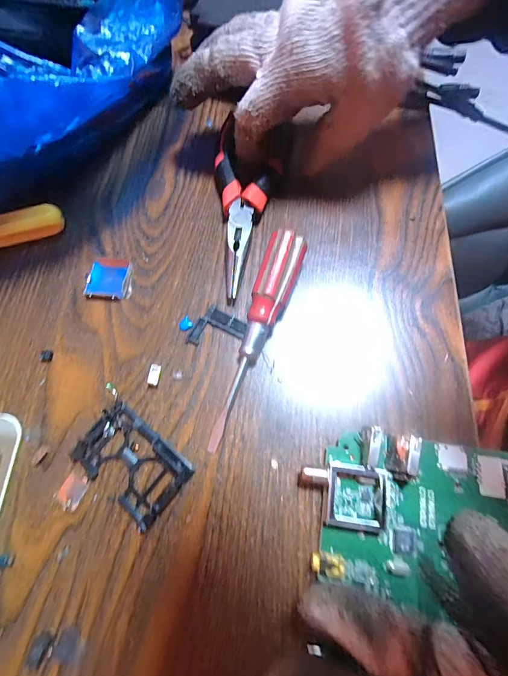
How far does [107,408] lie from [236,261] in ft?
0.401

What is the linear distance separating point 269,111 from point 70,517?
26.1 centimetres

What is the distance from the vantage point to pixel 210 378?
213 mm

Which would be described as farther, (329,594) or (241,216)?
(241,216)

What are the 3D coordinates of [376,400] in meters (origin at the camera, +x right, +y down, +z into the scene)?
(0.073, 0.037, 0.204)

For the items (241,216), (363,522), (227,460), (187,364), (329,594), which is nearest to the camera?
(329,594)

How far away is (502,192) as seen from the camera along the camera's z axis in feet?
1.440

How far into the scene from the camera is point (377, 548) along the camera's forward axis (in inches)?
6.85

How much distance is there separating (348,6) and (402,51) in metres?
0.036

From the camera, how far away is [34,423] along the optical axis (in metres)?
0.207

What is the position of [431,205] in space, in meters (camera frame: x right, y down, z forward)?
(0.129, -0.097, 0.251)

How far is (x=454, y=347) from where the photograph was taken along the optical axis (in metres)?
0.214

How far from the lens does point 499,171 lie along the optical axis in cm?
43.9

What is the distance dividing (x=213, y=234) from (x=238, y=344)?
88 millimetres

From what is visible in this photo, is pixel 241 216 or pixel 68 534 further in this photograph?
pixel 241 216

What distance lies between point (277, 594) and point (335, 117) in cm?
27.1

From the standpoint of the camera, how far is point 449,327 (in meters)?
0.218

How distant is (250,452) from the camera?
0.646 feet

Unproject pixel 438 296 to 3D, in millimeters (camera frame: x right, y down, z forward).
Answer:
(121, -27, 225)

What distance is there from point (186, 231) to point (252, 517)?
0.194m

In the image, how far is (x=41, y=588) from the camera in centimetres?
17.5

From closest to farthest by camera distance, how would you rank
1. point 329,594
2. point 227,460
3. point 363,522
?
point 329,594 < point 363,522 < point 227,460

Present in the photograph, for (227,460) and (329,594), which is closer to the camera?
(329,594)
